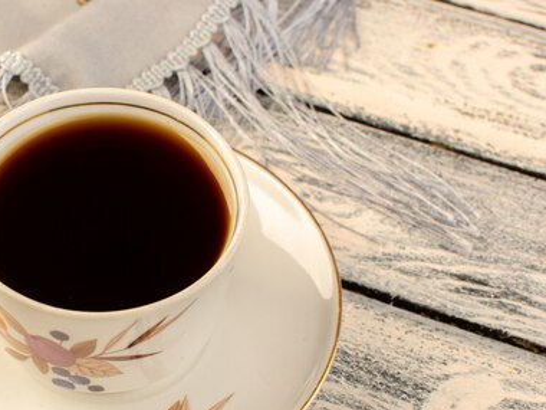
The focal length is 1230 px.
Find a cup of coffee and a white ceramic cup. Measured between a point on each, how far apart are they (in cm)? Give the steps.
Cup of coffee: pixel (98, 235), depth ≈ 38.8 cm
White ceramic cup: pixel (95, 333), depth ≈ 35.3 cm
Gap across the image ≈ 3.0 cm
Depth gap = 38.8 - 35.3 = 3.5 cm
Distance = sqrt(gap across the image^2 + depth gap^2) = sqrt(3.0^2 + 3.5^2) = 4.6 cm
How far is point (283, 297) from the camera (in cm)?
39.9
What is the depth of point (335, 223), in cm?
44.5
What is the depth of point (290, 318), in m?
0.39
